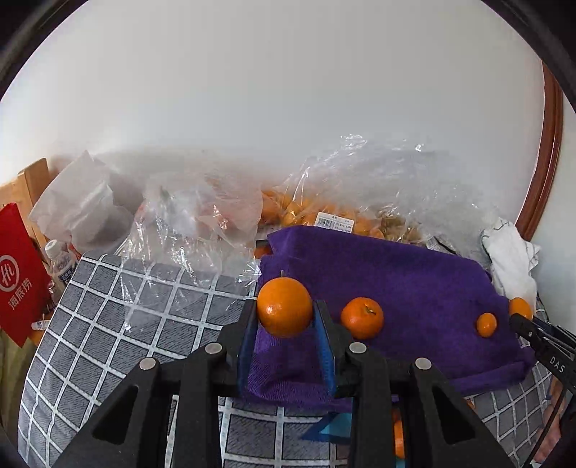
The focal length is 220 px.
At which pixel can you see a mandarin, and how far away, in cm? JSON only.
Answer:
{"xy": [284, 306], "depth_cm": 10.7}

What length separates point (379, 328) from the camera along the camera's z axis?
0.186 m

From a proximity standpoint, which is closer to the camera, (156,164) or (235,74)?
(235,74)

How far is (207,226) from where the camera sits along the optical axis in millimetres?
258

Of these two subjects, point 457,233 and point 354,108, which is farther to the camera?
point 457,233

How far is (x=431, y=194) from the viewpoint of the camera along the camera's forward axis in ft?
1.102

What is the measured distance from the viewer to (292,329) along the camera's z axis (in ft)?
0.351

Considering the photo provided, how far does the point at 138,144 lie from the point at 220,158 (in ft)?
0.669

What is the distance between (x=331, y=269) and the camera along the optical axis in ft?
0.898

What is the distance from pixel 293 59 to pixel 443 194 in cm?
35.8

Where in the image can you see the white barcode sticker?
(334, 224)

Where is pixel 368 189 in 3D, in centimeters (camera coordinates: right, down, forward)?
(14.3, -10.4, 34.9)

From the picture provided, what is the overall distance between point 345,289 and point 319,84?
0.330 metres

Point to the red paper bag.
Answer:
[18,266]

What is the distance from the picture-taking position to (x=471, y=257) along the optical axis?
0.334 metres

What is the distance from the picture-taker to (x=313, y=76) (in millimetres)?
287

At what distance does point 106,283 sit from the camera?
0.678ft

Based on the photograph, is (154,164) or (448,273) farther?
(154,164)

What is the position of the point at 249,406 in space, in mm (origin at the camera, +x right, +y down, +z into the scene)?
(-28, 125, 143)

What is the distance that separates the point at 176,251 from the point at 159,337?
0.340 feet
